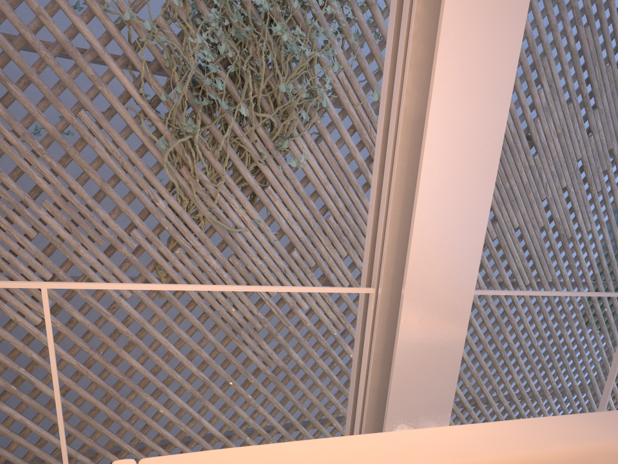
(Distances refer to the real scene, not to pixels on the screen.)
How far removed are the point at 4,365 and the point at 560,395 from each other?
138 inches

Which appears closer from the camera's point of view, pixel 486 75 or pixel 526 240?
pixel 486 75

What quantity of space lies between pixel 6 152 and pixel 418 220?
1663mm

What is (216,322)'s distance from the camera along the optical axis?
244cm

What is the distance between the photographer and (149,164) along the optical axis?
369 centimetres

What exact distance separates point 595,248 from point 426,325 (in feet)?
10.8

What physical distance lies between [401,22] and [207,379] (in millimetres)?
1790

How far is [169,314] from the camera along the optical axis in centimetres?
375

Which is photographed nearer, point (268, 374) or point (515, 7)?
point (515, 7)

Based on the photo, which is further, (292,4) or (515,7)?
(292,4)

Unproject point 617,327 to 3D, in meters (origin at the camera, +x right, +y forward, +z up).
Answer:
(2.41, 4.21, -0.70)

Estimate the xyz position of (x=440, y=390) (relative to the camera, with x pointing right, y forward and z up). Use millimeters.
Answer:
(255, 994, -287)

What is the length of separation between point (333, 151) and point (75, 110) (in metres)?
1.06

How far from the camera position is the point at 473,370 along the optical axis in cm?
326

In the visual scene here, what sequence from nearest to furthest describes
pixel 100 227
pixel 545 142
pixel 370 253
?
1. pixel 370 253
2. pixel 100 227
3. pixel 545 142

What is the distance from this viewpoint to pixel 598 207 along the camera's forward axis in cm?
363

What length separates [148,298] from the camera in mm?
2289

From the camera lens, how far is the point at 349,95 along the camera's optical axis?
271 cm

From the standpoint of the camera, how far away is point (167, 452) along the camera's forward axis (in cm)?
239

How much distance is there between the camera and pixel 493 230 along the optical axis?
3210 mm

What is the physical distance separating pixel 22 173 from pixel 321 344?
1.45m

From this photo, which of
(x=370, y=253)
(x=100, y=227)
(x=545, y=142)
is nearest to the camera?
(x=370, y=253)

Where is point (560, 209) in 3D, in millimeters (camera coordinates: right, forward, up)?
(1489, 3461, 113)
